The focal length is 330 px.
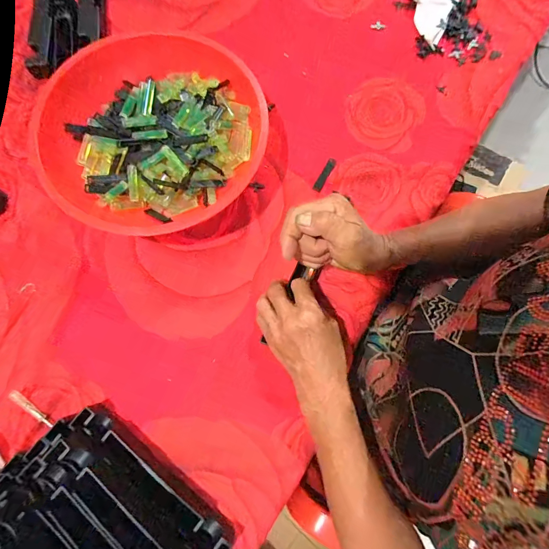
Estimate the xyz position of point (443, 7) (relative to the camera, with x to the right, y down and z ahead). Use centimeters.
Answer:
(23.9, -37.8, 47.0)

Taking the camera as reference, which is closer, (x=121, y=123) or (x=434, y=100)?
(x=121, y=123)

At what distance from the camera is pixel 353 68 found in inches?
18.13

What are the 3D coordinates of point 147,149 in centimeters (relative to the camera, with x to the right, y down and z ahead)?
(-15.3, -15.1, 40.1)

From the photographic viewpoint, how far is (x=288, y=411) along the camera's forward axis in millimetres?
350

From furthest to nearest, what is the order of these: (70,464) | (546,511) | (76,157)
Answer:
(76,157) > (70,464) > (546,511)

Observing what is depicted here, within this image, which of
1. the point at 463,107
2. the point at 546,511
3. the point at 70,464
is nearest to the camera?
the point at 546,511

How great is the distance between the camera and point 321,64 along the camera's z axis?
467 mm

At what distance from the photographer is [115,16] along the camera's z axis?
18.89 inches

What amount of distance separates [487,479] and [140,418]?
1.032 feet

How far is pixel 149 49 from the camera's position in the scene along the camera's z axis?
399mm

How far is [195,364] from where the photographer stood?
36.6cm

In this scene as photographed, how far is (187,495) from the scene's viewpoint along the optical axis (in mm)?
330

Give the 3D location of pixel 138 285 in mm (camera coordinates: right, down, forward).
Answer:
(-158, 13, 387)

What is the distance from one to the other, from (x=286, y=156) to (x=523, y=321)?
31.2cm

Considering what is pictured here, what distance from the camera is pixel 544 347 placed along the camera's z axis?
19.0 centimetres

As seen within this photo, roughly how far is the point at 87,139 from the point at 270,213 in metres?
0.24

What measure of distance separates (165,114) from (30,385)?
348 millimetres

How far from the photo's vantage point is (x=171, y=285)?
1.269 feet

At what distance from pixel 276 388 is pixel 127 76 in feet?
1.37

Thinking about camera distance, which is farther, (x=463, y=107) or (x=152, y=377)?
(x=463, y=107)

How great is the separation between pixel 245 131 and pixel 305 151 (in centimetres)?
8.2

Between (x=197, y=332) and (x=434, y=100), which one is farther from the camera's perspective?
(x=434, y=100)
